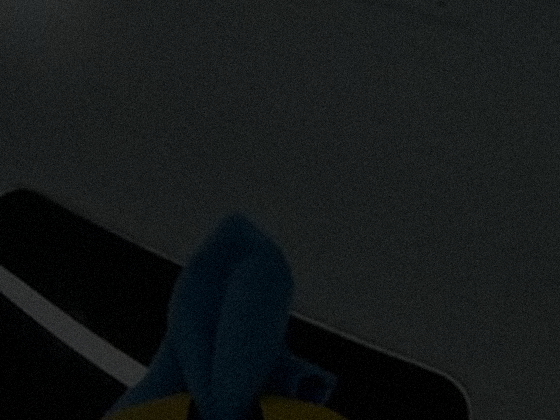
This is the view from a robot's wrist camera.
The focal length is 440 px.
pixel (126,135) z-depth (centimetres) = 21.9
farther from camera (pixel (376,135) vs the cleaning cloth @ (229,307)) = pixel (376,135)
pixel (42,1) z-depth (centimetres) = 37.1
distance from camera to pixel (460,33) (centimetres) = 30.8
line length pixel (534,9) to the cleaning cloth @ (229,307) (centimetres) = 45.4
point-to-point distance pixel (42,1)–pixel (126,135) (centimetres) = 28.9
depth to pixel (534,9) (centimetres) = 37.1
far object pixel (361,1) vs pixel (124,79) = pixel (361,1)
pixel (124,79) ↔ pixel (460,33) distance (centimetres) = 25.7
